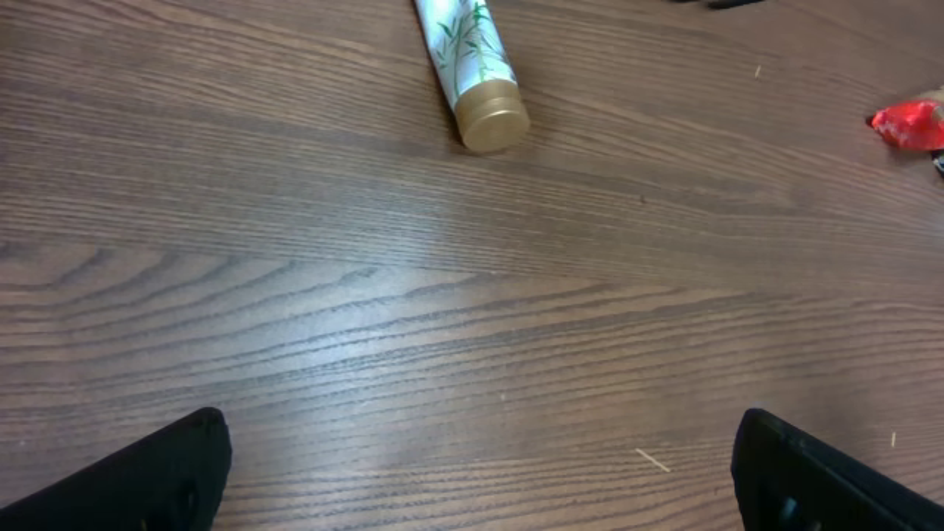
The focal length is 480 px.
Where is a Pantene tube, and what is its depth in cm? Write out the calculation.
Location: (463, 43)
Opposite edges: (441, 80), (506, 57)
Span in pixels = sqrt((506 - 441)^2 + (80 - 57)^2) = 69 px
Actual span ≈ 4.8 cm
Distance = focal length * actual span / span in pixels = 480 * 4.8 / 69 = 33.4 cm
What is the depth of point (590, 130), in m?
0.401
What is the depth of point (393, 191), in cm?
31.9
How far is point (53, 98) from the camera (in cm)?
25.6
